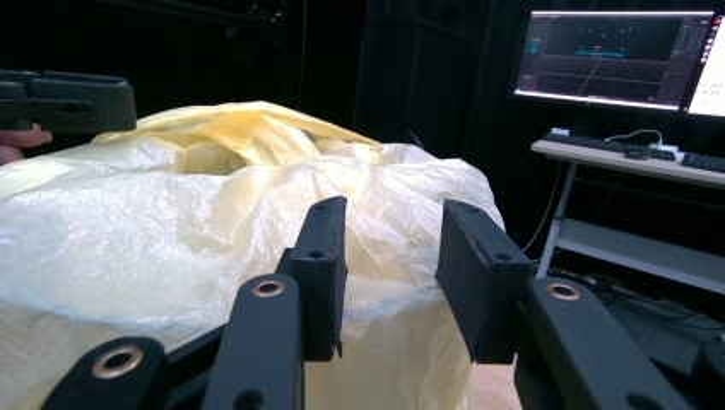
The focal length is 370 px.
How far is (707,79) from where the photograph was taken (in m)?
1.317

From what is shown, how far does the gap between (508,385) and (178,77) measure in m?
1.198

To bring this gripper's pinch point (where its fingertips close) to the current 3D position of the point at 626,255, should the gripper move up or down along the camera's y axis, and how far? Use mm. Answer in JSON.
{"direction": "down", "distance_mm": 213}

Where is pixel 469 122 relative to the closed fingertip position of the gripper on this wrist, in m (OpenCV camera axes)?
(0.580, -0.460, 1.916)

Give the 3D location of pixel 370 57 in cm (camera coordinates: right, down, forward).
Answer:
(3.4, -58.3, 146.0)

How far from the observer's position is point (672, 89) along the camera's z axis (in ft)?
4.495

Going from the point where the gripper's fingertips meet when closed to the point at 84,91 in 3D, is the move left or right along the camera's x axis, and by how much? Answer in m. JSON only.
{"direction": "left", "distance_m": 0.146}

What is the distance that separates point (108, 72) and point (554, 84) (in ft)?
5.275

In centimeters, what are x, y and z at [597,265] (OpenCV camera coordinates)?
(119.4, 30.7, 186.8)

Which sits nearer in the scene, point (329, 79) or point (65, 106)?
point (65, 106)

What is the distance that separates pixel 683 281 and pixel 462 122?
118.9cm

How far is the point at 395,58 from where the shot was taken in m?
1.472

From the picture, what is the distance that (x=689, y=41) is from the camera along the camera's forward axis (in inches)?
52.00

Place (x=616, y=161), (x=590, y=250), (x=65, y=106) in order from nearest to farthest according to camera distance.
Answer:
1. (x=65, y=106)
2. (x=616, y=161)
3. (x=590, y=250)

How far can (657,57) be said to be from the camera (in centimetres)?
137.2

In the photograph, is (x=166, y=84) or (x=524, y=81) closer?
(x=166, y=84)

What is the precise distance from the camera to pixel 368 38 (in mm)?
1399

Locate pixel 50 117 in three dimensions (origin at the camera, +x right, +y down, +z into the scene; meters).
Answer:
(-0.149, -0.042, 0.177)

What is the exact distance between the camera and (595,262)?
1.866 m

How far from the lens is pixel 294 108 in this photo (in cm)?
150.0

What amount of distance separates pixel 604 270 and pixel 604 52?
1.053m

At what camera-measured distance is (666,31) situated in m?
1.346

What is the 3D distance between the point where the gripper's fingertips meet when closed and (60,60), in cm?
113.2

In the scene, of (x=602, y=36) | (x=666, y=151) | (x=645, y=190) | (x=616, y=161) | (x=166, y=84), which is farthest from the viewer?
(x=645, y=190)

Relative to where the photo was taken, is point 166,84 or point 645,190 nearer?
point 166,84

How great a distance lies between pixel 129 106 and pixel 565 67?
1728 millimetres

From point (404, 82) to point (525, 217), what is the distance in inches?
39.51
